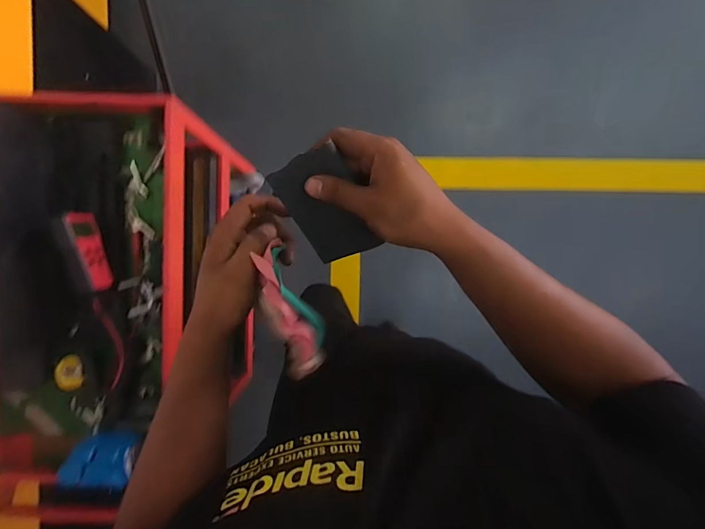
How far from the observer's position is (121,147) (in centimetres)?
79.7

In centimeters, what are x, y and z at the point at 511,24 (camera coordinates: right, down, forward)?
(67.5, -101.7, 180.7)

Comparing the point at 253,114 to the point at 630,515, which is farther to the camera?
the point at 253,114

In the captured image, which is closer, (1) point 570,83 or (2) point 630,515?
(2) point 630,515

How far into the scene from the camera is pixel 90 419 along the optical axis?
30.88 inches

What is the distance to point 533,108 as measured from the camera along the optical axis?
1965 mm

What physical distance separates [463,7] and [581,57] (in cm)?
58.0

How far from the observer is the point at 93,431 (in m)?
0.80

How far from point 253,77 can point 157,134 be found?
3.175 feet

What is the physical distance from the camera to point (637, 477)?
0.36 metres

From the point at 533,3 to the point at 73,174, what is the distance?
6.038 ft

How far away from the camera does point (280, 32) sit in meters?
1.54

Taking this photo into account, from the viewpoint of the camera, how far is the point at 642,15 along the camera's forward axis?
1690 millimetres

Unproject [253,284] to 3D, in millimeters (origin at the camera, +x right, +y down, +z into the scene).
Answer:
(-90, 18, 386)

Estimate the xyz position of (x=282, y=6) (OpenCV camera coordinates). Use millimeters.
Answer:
(-243, -901, 1487)

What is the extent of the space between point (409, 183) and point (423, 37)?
5.957 feet

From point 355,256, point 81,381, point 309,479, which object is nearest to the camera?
point 309,479

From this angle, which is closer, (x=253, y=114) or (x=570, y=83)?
(x=253, y=114)

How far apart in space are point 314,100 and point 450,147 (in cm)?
75.6

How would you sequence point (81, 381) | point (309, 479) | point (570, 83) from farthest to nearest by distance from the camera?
point (570, 83) > point (81, 381) > point (309, 479)

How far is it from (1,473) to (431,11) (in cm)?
203.5

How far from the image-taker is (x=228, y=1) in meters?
1.46

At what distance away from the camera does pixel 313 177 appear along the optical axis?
35.9 centimetres
